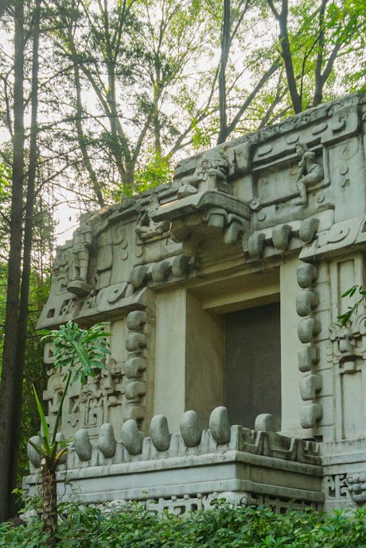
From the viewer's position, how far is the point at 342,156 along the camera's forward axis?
1027 cm

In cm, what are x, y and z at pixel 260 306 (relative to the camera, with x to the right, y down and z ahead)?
(104, 43, 1160)

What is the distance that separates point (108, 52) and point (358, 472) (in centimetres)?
1000

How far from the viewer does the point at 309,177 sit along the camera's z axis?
10437 mm

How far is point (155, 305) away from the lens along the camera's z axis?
12022 millimetres

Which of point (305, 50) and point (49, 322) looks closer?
point (49, 322)

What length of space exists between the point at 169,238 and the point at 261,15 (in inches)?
316

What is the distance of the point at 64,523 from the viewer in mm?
6474

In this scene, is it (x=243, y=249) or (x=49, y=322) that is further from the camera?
(x=49, y=322)

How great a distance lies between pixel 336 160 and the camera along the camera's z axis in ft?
33.9

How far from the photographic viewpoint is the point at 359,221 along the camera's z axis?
9.64m

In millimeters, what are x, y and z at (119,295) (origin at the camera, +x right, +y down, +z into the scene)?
(-878, 311, 12305)

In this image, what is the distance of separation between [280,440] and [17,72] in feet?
23.3

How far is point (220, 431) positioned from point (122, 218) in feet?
17.9

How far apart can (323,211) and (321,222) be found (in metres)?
0.15

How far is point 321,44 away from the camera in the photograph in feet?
50.8

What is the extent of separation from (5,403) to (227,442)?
13.5 feet

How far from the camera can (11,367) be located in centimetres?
1152

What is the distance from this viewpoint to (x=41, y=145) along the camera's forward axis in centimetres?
1374

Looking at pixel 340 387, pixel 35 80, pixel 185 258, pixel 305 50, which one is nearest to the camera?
pixel 340 387

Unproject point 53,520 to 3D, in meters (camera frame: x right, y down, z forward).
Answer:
(-0.89, 1.71, 6.04)

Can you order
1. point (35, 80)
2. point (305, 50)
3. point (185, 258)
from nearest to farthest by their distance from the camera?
point (185, 258) < point (35, 80) < point (305, 50)

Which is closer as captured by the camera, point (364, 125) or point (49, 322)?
point (364, 125)
